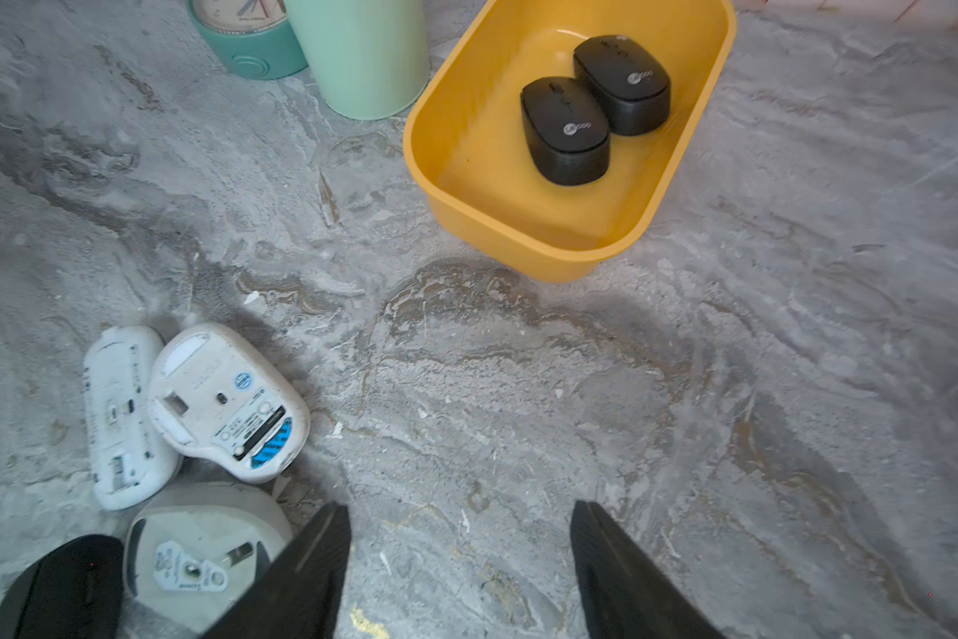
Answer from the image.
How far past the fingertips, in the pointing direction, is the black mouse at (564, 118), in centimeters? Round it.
24 cm
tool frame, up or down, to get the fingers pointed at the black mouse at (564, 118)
Up
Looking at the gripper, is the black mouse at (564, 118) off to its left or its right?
Right
